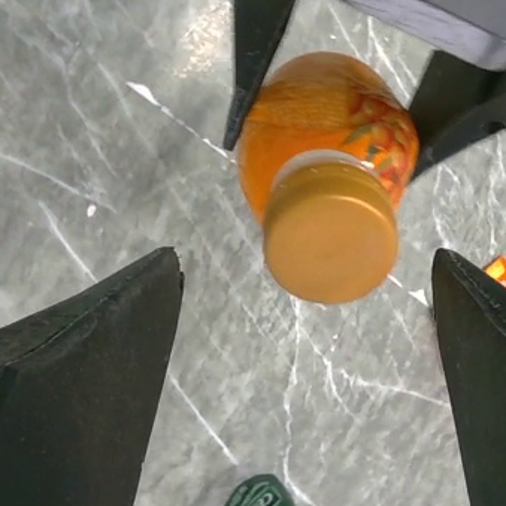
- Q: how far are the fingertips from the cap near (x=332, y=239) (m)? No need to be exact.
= 0.02
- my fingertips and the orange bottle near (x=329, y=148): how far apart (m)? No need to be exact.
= 0.05
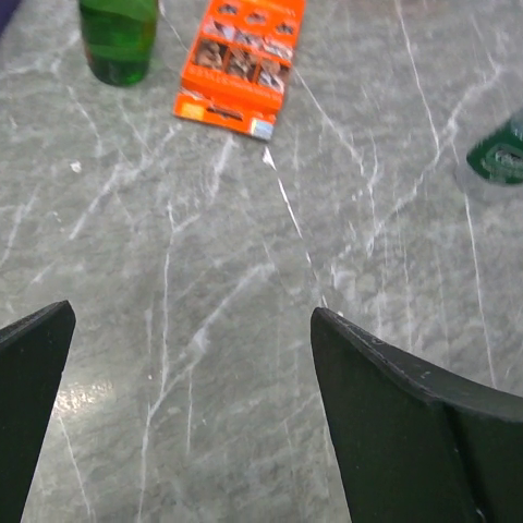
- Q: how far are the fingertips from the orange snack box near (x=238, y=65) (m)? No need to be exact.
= 0.34
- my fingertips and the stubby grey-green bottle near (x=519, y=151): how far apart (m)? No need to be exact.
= 0.37
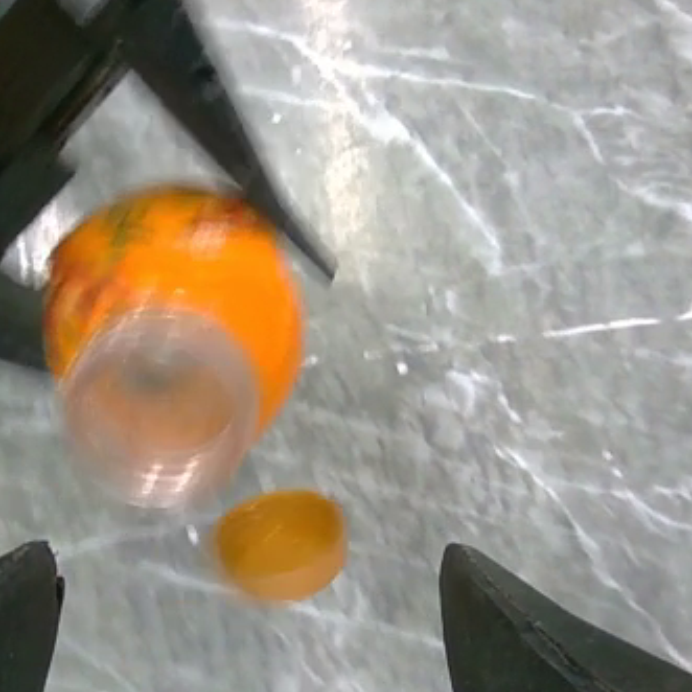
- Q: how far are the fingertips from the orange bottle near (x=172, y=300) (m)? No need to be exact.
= 0.06
